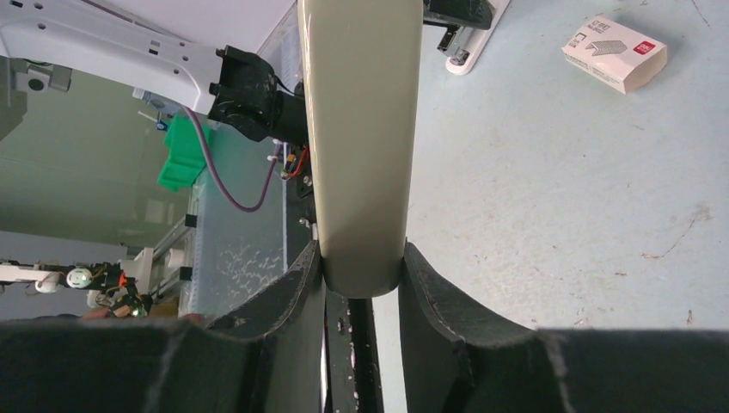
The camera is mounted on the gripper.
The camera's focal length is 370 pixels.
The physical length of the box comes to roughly 56mm.
